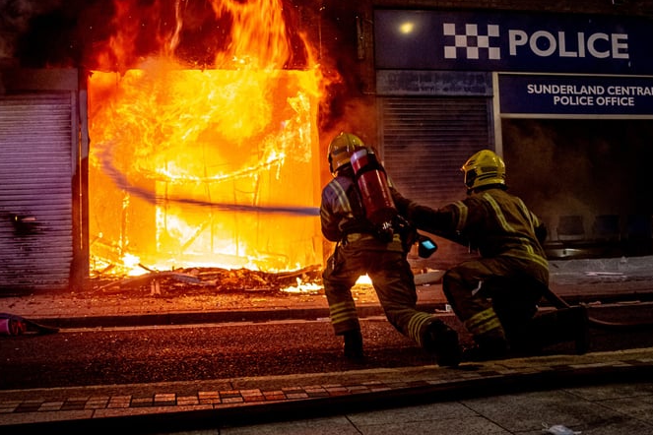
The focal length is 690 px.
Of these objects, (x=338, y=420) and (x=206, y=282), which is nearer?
(x=338, y=420)

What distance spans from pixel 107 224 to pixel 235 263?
7.83 feet

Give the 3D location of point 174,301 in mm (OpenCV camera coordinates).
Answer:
(-2014, 1120, 9217)

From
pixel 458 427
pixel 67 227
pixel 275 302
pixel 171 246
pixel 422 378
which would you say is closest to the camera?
pixel 458 427

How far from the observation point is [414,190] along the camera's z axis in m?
12.3

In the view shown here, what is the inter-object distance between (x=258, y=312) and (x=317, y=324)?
992mm

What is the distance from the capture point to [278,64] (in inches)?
463

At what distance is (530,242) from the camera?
16.5 ft

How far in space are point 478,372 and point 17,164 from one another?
897 cm

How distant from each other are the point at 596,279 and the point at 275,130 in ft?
20.2

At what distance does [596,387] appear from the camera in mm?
3801

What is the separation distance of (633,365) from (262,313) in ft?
15.6

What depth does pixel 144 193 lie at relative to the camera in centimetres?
1276

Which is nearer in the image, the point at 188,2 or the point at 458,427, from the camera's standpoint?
the point at 458,427

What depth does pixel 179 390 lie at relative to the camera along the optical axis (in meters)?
4.04

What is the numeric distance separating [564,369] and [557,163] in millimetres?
10667

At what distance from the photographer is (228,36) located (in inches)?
459

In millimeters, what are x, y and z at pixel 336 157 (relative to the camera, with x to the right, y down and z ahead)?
(77, -462, 5361)

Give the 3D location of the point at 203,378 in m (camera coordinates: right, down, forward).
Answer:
(-0.84, 1.10, 4.71)

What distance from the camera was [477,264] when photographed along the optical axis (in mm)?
4966

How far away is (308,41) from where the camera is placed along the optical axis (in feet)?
39.1

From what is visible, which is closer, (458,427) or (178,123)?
(458,427)

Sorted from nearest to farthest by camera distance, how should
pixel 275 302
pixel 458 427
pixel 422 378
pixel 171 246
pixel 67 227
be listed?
pixel 458 427, pixel 422 378, pixel 275 302, pixel 67 227, pixel 171 246
